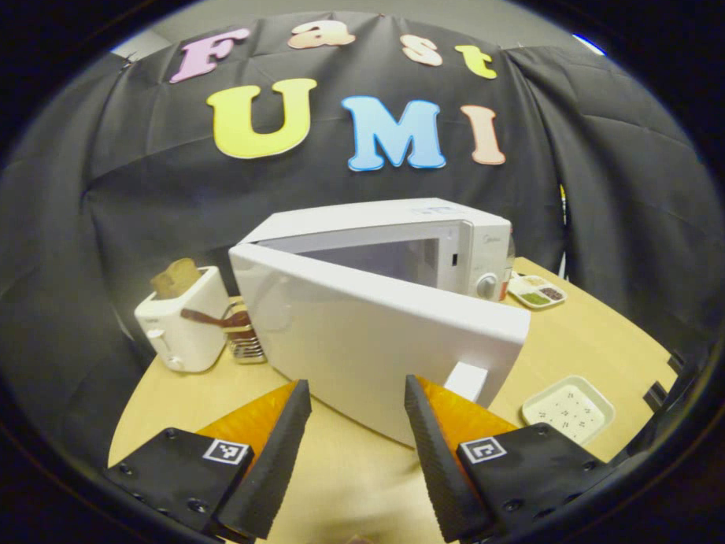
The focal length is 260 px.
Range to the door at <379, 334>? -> 0.193 m
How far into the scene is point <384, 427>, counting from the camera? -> 0.260 m
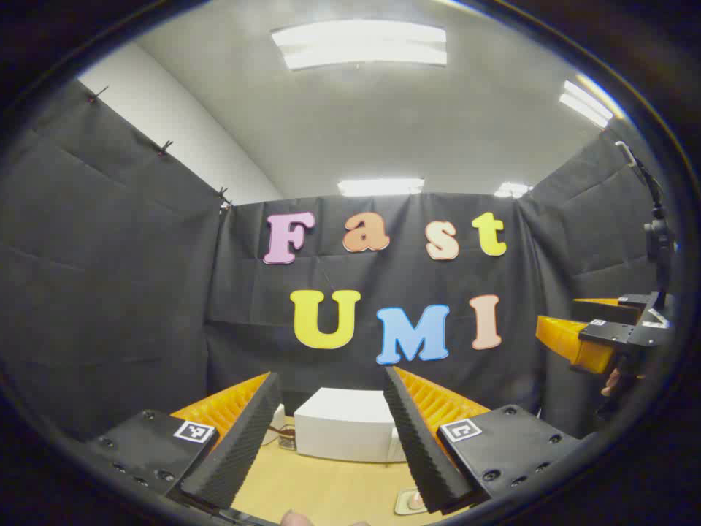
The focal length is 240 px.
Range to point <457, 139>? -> 2.242 m
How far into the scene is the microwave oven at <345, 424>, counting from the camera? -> 0.558 m
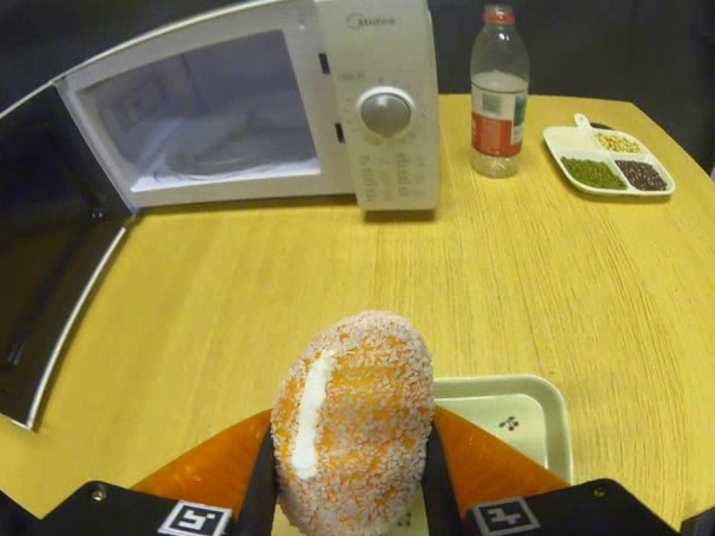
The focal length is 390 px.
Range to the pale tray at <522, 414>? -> 0.239 m
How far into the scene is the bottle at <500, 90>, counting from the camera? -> 0.318 m
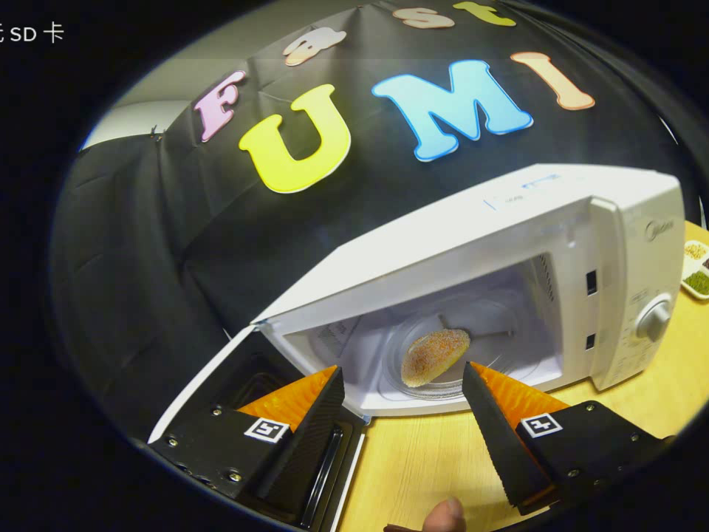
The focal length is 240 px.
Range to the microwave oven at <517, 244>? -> 0.124 m
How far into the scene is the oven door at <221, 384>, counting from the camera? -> 0.166 m
